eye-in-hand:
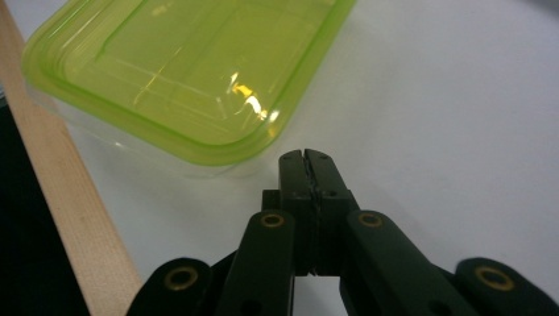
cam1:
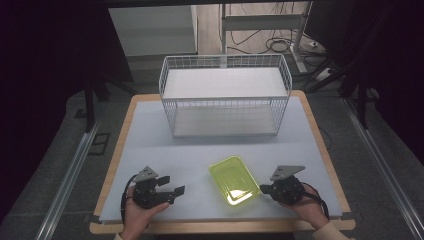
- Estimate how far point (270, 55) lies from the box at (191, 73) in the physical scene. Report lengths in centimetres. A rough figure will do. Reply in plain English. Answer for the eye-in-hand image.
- As the crow flies, the box at (191, 73) to point (270, 55) is 5 cm.
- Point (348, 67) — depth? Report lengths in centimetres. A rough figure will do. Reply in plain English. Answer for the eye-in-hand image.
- Point (348, 67) has a depth from the camera of 16 cm.
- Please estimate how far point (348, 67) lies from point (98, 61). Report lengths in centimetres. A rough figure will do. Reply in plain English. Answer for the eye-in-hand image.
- Point (98, 61) lies at a distance from point (348, 67) of about 15 cm.
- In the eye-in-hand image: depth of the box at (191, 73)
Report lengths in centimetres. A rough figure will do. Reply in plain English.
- The distance from the camera to the box at (191, 73) comes out to 17 cm.
